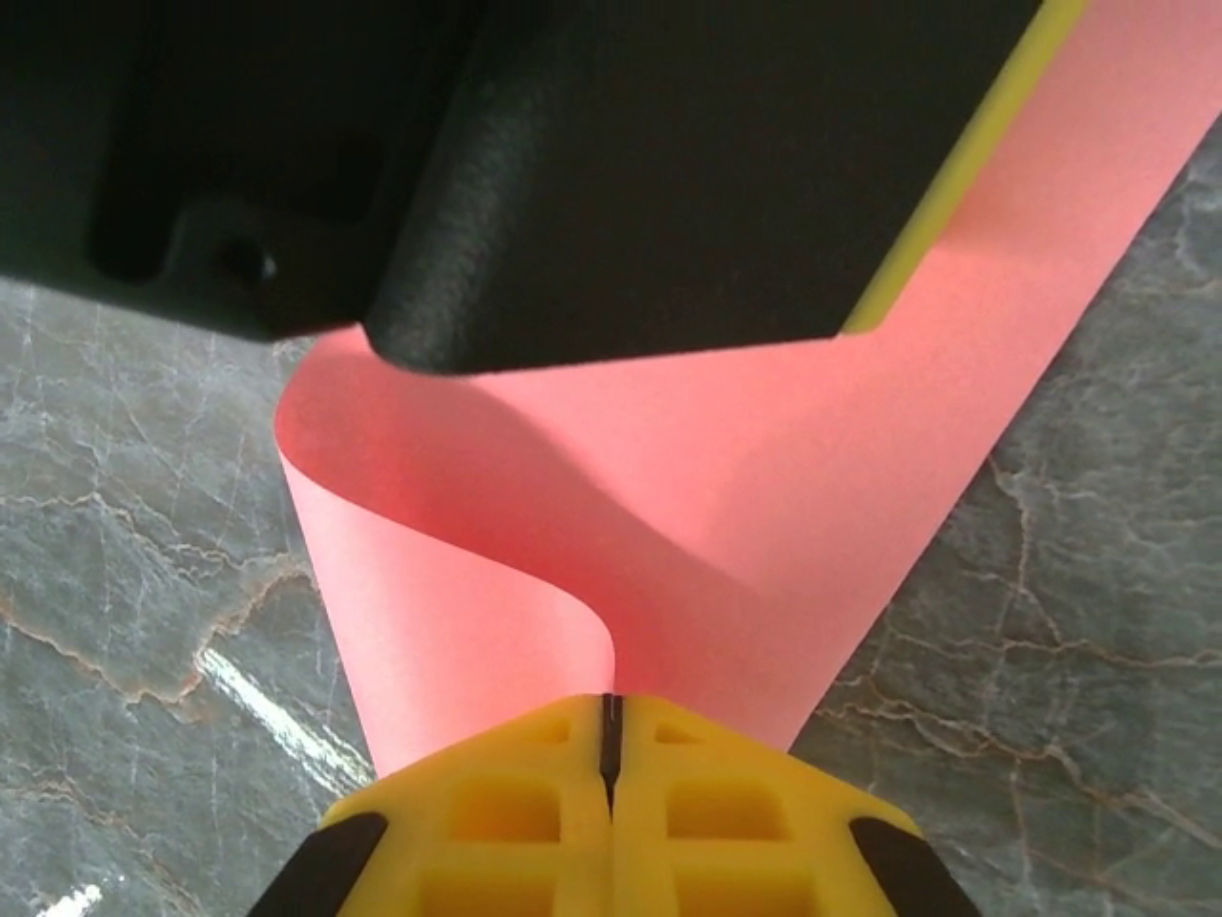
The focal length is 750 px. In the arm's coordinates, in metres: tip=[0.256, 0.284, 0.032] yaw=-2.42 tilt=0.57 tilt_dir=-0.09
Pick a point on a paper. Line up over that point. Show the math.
Paper: at (690, 530)
Going straight down, the gripper lands at: (668, 688)
Gap right in the picture ≈ 0.006 m
Gap up in the picture ≈ 0.025 m
Picture right, in the arm's axes = (cos(yaw), sin(yaw)) = (cos(-2.42), sin(-2.42)) = (-0.751, -0.661)
Picture up, in the arm's axes = (-sin(yaw), cos(yaw)) = (0.661, -0.751)
Move = gap right * picture right + gap up * picture up = 0.006 * (-0.751, -0.661) + 0.025 * (0.661, -0.751) = (0.012, -0.023) m
Goal = tip + move = (0.256, 0.284) + (0.012, -0.023) = (0.268, 0.261) m
Length of the move = sqrt(0.012^2 + (-0.023)^2) = 0.026 m
Lined up already (within 0.02 m)? 0.026 >= 0.02, so no
